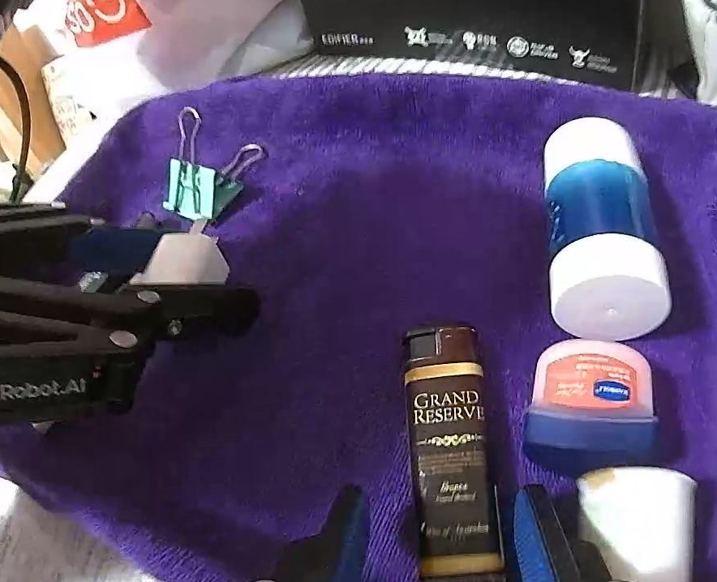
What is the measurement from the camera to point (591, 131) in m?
0.155

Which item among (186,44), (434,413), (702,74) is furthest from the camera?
(186,44)

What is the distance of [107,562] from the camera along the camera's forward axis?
0.149 meters

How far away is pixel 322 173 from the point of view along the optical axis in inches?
9.07

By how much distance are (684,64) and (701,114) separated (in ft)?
0.386

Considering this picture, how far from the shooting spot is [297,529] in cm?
13.5

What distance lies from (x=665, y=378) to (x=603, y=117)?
10.5cm

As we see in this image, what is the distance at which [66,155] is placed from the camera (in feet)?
1.265

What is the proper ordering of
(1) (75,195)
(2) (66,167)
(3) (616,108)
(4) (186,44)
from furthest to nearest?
(2) (66,167)
(4) (186,44)
(1) (75,195)
(3) (616,108)

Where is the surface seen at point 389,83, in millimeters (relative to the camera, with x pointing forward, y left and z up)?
(212, -11, 95)

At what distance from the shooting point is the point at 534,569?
0.083 metres

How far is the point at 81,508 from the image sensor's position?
0.125 meters

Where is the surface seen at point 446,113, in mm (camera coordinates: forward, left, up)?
(207, -36, 79)

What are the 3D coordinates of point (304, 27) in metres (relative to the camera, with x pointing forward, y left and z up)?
(0.320, 0.045, 0.189)

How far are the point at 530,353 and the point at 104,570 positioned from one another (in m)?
0.173

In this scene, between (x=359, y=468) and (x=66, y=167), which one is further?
(x=66, y=167)

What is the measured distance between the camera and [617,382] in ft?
0.376

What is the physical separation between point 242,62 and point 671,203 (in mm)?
289

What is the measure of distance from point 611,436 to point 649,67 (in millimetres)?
233

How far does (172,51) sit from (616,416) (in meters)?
0.332

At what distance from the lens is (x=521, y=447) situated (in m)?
0.131

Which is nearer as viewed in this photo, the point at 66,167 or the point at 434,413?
the point at 434,413
